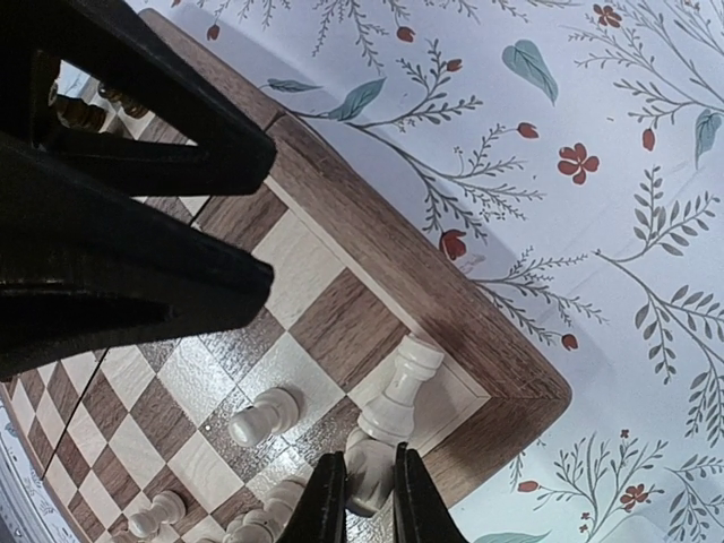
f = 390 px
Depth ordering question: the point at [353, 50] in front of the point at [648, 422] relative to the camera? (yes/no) no
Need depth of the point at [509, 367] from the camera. 111 millimetres
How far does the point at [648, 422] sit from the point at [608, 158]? 107 millimetres
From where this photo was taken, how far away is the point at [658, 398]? 117 millimetres
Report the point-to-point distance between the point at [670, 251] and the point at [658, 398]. 59 millimetres
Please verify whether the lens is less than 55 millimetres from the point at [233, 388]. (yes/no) no
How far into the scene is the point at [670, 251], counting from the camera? 119 millimetres
